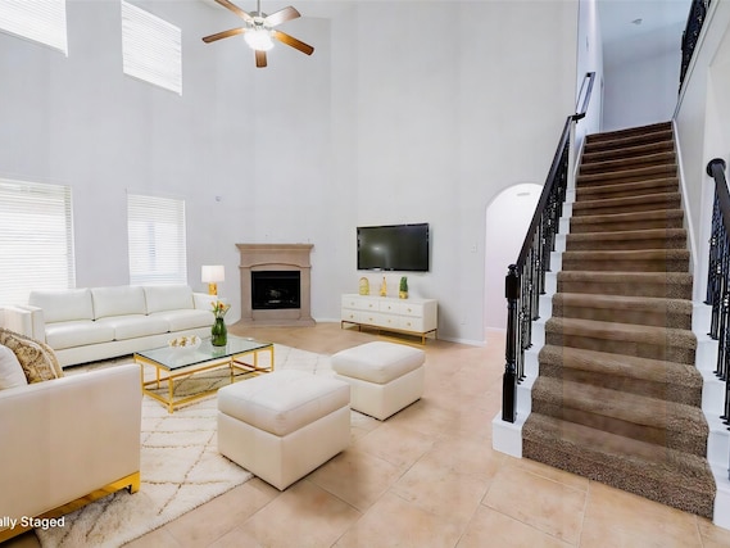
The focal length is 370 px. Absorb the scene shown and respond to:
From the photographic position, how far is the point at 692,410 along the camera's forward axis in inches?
82.9

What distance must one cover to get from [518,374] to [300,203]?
16.5 ft

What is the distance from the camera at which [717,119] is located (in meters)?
3.11

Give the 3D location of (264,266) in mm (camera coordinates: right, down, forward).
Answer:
(-1772, -136, 6498)

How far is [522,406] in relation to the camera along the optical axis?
2511 millimetres

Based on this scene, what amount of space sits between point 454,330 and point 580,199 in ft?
7.69

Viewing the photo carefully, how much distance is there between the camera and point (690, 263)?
9.79 feet

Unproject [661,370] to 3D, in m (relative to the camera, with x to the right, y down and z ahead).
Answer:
(1.80, 0.59, 2.28)

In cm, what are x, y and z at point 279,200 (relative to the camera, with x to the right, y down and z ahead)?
(-154, -131, 659)

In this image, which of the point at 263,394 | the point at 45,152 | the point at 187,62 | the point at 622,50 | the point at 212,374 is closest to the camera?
the point at 263,394

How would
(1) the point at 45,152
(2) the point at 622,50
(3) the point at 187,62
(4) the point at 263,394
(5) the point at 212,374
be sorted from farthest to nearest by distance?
1. (2) the point at 622,50
2. (3) the point at 187,62
3. (1) the point at 45,152
4. (5) the point at 212,374
5. (4) the point at 263,394

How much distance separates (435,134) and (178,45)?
166 inches

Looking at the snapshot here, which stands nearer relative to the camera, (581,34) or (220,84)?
(581,34)

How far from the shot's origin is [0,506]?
1488mm

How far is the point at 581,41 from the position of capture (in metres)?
4.69

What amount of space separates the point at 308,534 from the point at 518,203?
5.41 metres

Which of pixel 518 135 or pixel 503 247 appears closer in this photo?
pixel 518 135

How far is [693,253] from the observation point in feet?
9.81

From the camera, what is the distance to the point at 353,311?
6009mm

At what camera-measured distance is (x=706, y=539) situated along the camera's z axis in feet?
5.46

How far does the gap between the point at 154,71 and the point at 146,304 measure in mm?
3492

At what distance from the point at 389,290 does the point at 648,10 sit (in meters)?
6.74

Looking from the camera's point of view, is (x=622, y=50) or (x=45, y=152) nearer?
(x=45, y=152)
